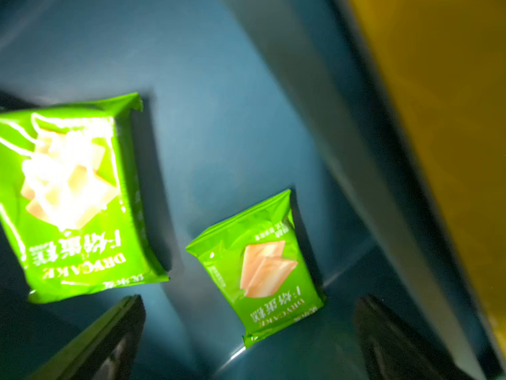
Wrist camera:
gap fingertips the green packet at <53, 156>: 4.5 in
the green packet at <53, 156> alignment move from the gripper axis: 3.8 in to the left; 1.9 in up
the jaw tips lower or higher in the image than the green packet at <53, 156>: lower
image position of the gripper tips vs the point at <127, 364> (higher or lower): higher
